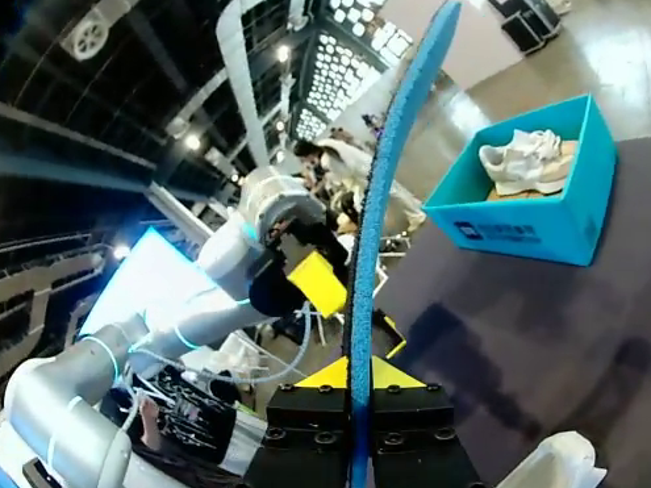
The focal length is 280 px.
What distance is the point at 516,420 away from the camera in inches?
9.57

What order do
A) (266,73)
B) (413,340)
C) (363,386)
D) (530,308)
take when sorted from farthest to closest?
(266,73) → (413,340) → (530,308) → (363,386)

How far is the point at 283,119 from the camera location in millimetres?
7448

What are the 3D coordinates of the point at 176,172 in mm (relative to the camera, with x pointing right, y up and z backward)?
(-4077, 1929, -6594)

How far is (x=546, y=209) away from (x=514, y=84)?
4445 mm

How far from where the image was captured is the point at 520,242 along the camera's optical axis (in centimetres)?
39.4

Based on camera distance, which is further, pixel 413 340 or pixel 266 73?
pixel 266 73

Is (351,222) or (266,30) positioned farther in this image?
(266,30)

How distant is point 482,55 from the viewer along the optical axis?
3838mm

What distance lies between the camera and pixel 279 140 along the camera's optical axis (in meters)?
7.468

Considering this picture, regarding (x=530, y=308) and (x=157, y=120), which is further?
(x=157, y=120)

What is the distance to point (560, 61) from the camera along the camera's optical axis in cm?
213.6

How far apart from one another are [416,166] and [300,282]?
4494mm

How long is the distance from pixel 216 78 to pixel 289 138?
9.351ft

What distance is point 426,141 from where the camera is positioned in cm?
466.2

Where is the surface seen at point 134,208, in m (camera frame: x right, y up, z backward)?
(-4.792, 0.920, -5.686)

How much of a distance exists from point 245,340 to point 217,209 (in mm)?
4459

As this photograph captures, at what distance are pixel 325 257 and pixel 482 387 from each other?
0.316m

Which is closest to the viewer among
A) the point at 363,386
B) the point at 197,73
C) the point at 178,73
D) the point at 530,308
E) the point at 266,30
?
the point at 363,386

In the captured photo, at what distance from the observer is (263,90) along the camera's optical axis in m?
6.932

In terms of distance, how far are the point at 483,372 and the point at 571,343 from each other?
0.493 feet

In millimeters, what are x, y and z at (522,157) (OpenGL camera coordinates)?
(398, 187, -444)

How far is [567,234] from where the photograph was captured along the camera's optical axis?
0.922 ft
